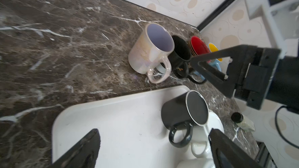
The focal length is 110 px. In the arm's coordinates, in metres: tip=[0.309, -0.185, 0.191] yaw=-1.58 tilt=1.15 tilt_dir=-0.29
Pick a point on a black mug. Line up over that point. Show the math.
Black mug: pixel (177, 109)
Going straight down, the gripper lands at: (103, 147)
Error right in the picture: about 0.136 m
Error up in the picture: about 0.071 m
Picture right, in the arm's axes = (cos(yaw), sin(yaw)) = (cos(-1.58), sin(-1.58)) = (-0.009, -1.000)
Picture up, in the arm's axes = (-sin(yaw), cos(yaw)) = (1.000, -0.009)
Move = error right * picture right + error up * picture up = 0.136 * (-0.009, -1.000) + 0.071 * (1.000, -0.009) = (0.070, -0.137) m
Target = tip + move = (0.309, -0.185) + (0.070, -0.137) = (0.379, -0.322) m
Length of the move = sqrt(0.070^2 + (-0.137)^2) = 0.154 m
Lined up to begin with (within 0.02 m)? 0.154 >= 0.02, so no
